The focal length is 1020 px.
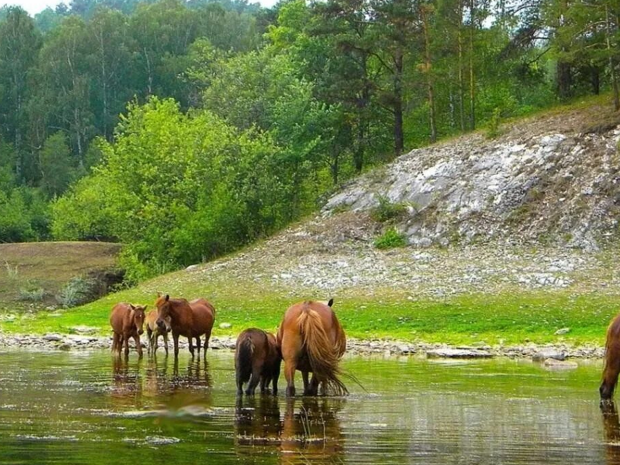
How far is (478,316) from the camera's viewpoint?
3310 cm

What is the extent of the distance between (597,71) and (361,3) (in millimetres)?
13875

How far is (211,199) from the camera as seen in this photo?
51.6m

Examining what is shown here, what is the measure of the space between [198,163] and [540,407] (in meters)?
38.4

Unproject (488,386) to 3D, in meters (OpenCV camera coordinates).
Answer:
(3.30, 2.84, 19.17)

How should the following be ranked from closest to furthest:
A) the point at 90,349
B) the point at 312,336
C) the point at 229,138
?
1. the point at 312,336
2. the point at 90,349
3. the point at 229,138

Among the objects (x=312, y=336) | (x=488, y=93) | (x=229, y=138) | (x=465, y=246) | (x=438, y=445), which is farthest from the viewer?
(x=488, y=93)

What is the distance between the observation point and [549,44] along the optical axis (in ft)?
180

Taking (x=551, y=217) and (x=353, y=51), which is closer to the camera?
(x=551, y=217)

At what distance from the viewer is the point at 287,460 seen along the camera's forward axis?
415 inches

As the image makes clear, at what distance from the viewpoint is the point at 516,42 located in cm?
5740

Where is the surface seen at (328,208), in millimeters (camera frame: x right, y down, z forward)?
(955, -1243, 52645)

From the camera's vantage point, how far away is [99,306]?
136 ft

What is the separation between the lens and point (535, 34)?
57438 mm

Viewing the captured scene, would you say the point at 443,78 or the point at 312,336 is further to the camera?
the point at 443,78

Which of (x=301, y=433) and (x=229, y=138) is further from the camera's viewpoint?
(x=229, y=138)

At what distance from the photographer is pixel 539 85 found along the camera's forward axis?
65.1 meters

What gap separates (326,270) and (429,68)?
1991cm

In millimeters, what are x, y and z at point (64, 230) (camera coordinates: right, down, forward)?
(-17315, -163, 71495)

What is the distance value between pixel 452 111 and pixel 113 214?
2302 centimetres

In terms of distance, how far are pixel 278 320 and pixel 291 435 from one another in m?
21.4

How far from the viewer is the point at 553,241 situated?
42579 millimetres

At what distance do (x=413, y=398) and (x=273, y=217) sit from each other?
36319 mm
